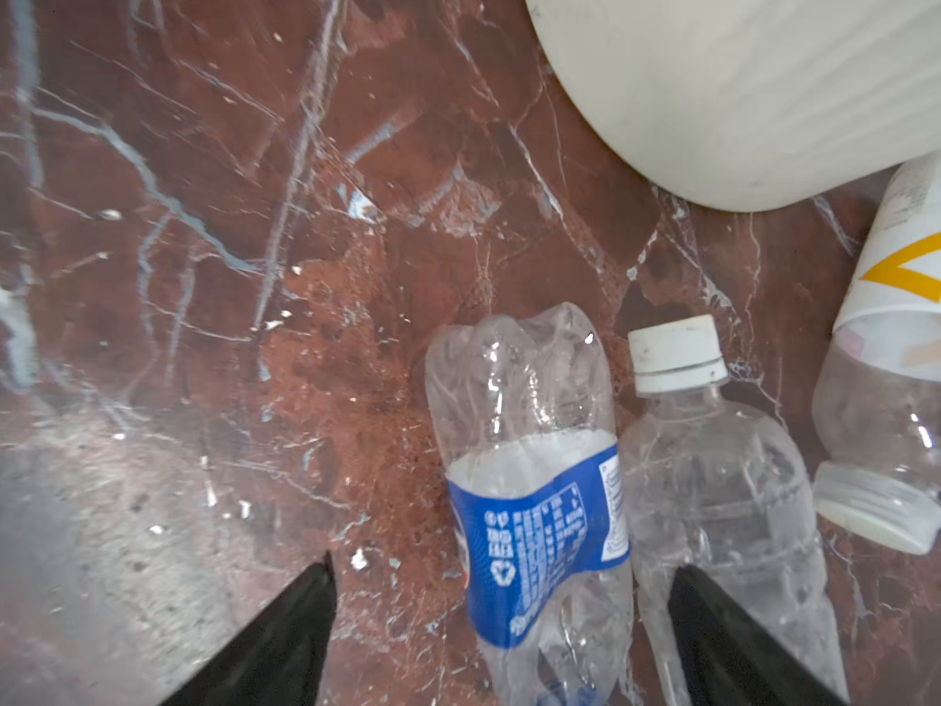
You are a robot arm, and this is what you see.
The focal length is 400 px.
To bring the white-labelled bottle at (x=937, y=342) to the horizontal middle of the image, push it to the left.
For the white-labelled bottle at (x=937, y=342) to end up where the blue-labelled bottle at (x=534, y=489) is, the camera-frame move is 16.6 cm to the left, 4.0 cm down and 4.8 cm back.
